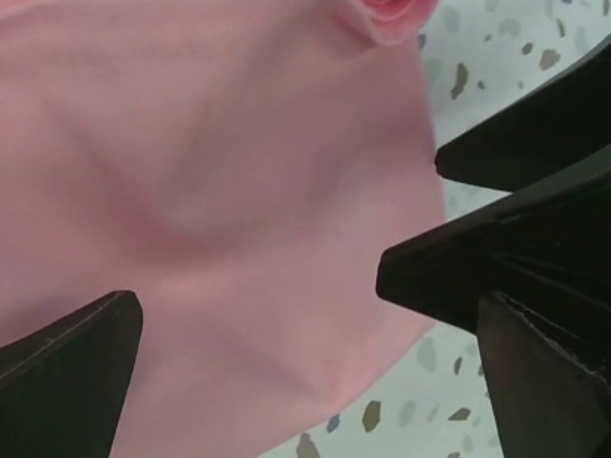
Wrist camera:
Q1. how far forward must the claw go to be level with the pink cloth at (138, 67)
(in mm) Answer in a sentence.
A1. Counting only the direction the gripper points, the pink cloth at (138, 67) is ahead of the jaw tips by 56 mm.

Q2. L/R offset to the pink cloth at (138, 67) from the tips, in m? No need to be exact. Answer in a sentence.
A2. The horizontal offset in the image from the tool tip to the pink cloth at (138, 67) is 0.05 m to the left.

